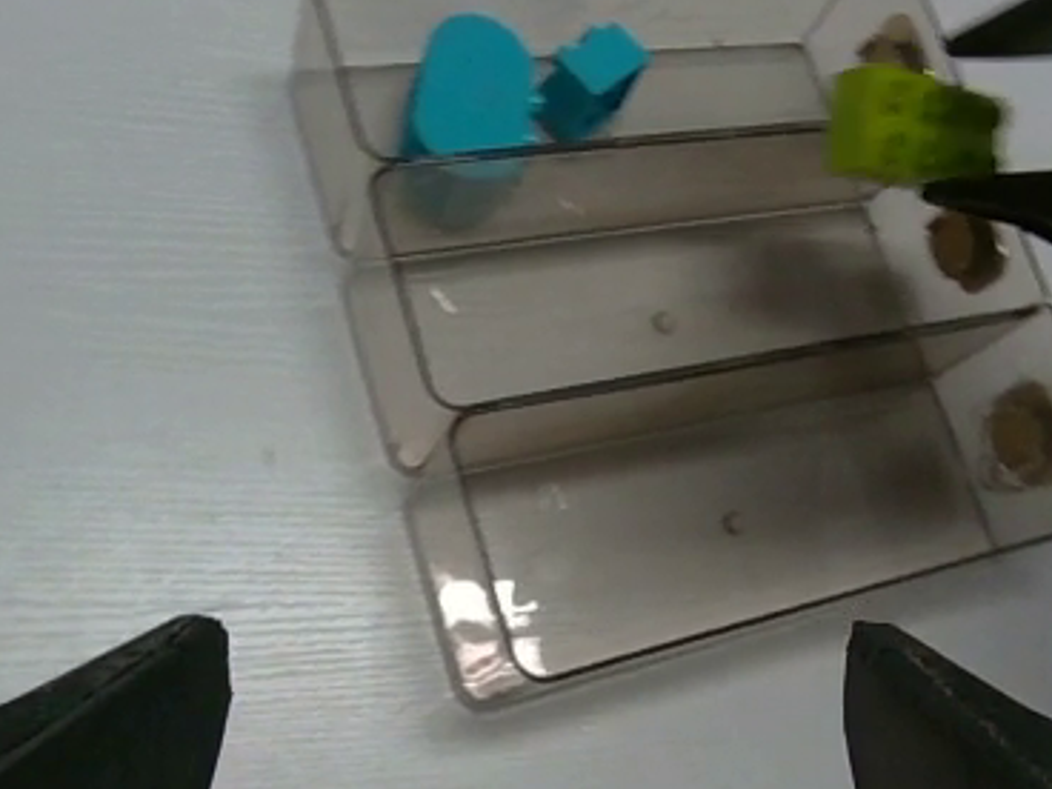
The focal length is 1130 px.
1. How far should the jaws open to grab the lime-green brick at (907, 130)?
3.3 centimetres
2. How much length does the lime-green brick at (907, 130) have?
5.1 centimetres
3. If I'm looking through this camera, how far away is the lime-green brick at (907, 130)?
33.6 centimetres
